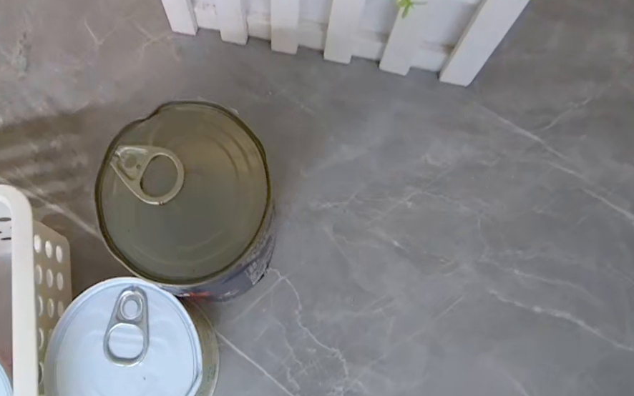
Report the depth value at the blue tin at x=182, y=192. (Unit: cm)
19.0 centimeters
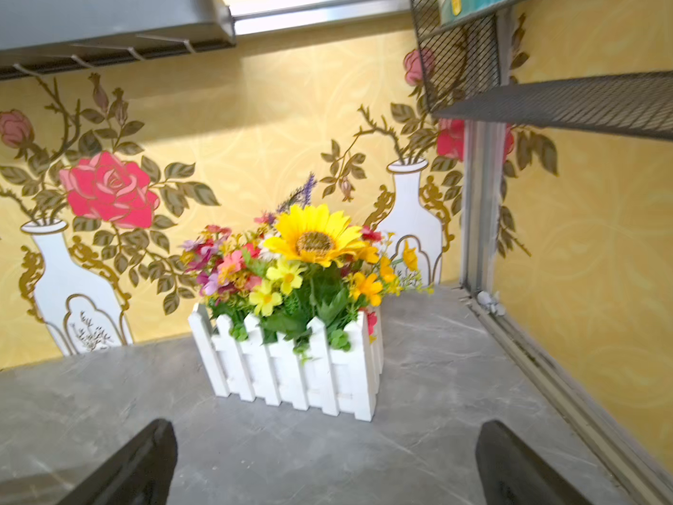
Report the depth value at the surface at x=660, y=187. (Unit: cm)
29.2 centimeters
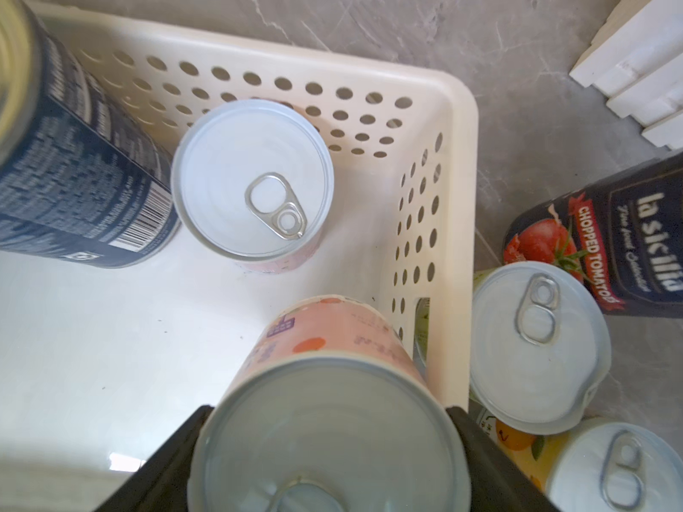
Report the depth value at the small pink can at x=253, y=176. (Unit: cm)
13.6 centimeters
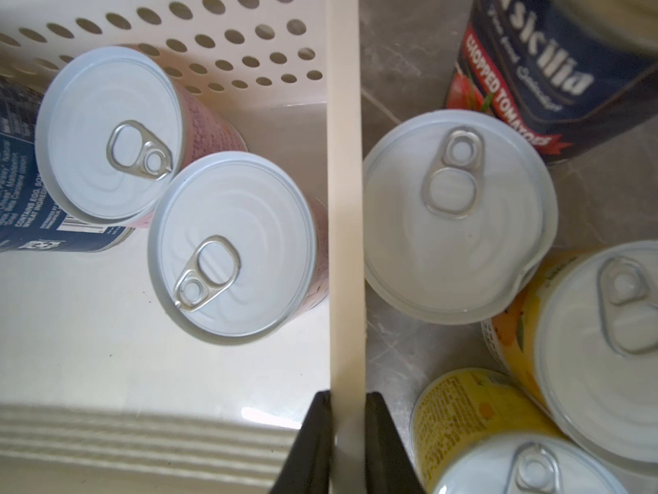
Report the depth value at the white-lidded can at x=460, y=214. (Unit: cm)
10.0 centimeters
